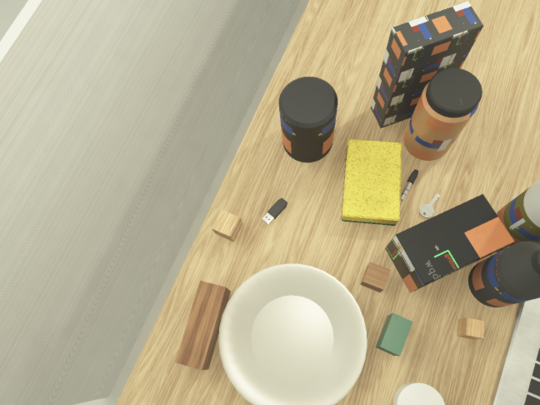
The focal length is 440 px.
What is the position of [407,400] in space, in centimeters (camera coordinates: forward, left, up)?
(50.3, -16.2, -23.2)

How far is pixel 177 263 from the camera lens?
1.500 m

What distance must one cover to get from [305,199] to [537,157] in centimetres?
32.9

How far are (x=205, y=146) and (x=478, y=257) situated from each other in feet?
3.416

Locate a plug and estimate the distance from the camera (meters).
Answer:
[409,184], 0.608 meters

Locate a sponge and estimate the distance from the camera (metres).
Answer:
(372, 182), 0.593 metres

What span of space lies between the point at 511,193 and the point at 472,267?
0.120 meters

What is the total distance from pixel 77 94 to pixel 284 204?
0.441m

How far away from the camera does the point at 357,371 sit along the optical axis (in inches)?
20.67

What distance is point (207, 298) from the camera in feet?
1.790

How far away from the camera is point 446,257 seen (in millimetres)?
506

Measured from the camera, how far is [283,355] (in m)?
0.549

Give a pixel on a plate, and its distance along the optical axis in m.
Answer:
(292, 340), 0.554 m

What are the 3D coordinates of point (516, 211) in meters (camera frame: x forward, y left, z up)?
(0.494, -0.278, -0.010)

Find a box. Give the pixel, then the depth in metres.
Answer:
[422,58], 0.510 metres

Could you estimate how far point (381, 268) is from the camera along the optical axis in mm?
553

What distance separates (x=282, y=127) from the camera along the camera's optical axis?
0.579m

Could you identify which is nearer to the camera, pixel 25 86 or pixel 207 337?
pixel 207 337

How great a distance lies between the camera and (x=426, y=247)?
1.680 ft
